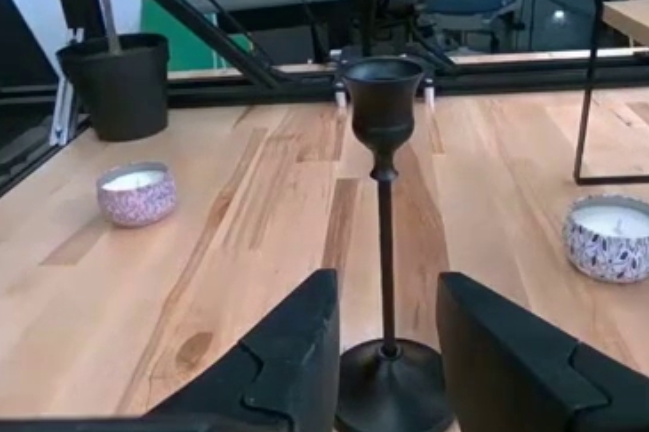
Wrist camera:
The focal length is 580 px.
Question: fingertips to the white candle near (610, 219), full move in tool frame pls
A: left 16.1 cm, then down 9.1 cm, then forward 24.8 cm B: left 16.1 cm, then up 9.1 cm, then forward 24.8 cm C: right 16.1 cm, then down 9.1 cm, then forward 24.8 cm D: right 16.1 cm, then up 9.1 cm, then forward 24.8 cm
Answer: C

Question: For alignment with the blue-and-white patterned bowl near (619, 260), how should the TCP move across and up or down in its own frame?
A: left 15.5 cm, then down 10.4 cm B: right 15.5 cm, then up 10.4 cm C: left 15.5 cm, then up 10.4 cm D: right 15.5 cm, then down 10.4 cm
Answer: D

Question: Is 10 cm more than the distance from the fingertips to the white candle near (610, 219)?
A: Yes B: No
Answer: B

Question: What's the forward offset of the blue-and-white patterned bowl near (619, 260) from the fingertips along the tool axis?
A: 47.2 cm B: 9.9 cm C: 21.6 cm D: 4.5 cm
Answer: C

